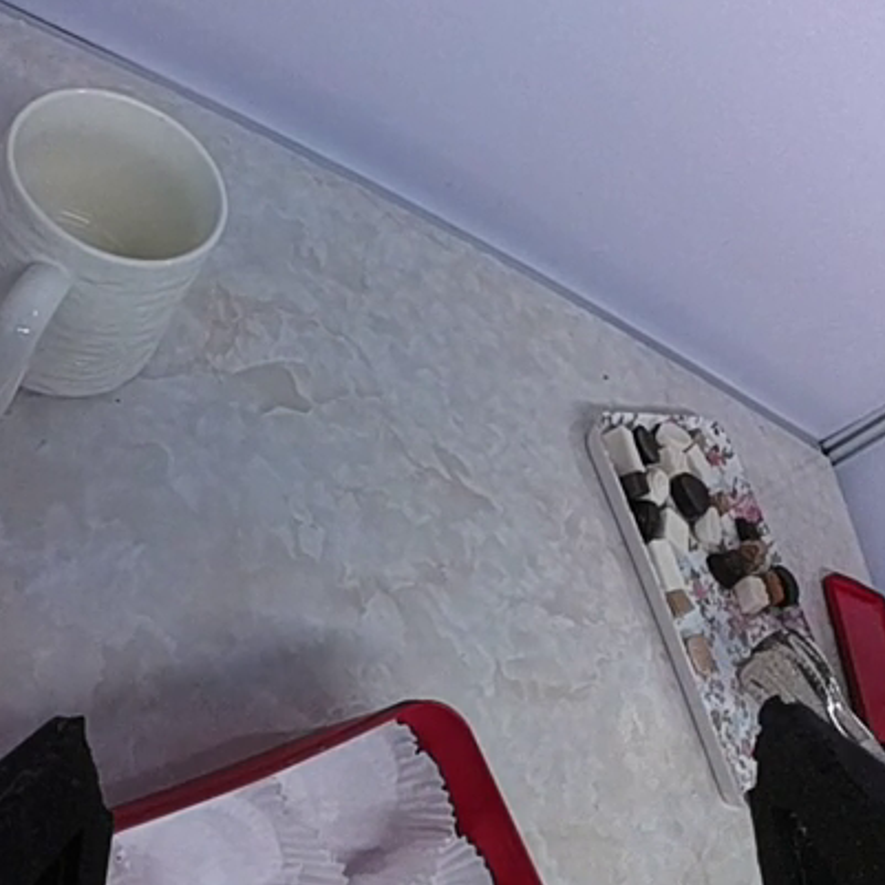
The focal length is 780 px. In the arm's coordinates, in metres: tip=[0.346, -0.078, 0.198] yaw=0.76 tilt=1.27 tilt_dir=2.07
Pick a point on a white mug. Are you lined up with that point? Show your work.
White mug: pixel (98, 212)
Going straight down, the gripper lands at: (65, 841)
Offset right in the picture ≈ -0.055 m (as if seen from straight overhead; perspective puts the point's pixel right of the landing spot)
Offset up in the picture ≈ 0.240 m
Picture right, in the arm's axes = (cos(yaw), sin(yaw)) = (cos(0.76), sin(0.76)) = (0.725, 0.689)
Picture up, in the arm's axes = (-sin(yaw), cos(yaw)) = (-0.689, 0.725)
Move = offset right × picture right + offset up × picture up = -0.055 × (0.725, 0.689) + 0.240 × (-0.689, 0.725) = (-0.205, 0.136) m
Target = tip + move = (0.346, -0.078) + (-0.205, 0.136) = (0.141, 0.058) m
Length of the move = √((-0.205)² + 0.136²) = 0.246 m
Lined up (within 0.02 m)? 0.246 ≥ 0.02, so no
